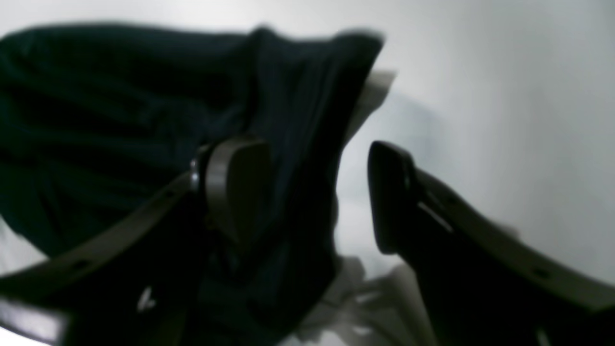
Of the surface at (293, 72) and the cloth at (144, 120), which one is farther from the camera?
It's the cloth at (144, 120).
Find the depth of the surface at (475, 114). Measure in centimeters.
It's 15.5 cm away.
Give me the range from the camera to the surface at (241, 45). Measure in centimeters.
16.8 cm.
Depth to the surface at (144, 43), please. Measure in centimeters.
Roughly 18.2 cm from the viewpoint.
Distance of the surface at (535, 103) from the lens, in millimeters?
About 149 mm.
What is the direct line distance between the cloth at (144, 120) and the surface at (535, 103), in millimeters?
It's about 245 mm.
